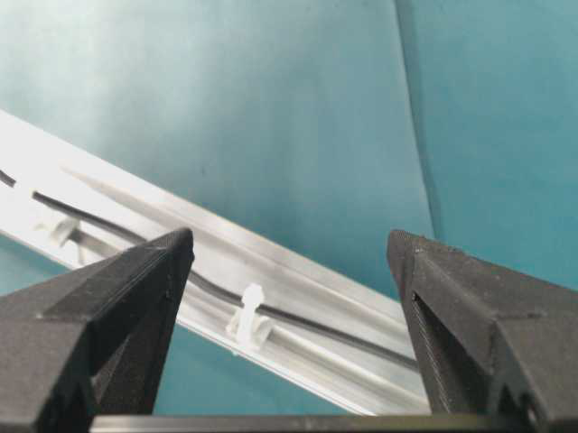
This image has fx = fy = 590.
What is the depth separation between the point at [236, 320] and the point at [277, 21], the farther of the two?
a. 57 millimetres
b. 96 millimetres
b

Does the point at [155, 60] appear closer to the camera than the point at [346, 298] in this picture?
a. No
b. Yes
a

Which of the point at [80, 61] or the point at [564, 359] is the shorter distance from the camera?
a. the point at [80, 61]
b. the point at [564, 359]
b

Quick one: depth of the point at [273, 136]?
a. 176 millimetres
b. 372 millimetres
b

From the point at [273, 136], how far is the point at [564, 359]?
a. 308 millimetres
b. 99 millimetres
c. 175 millimetres
a

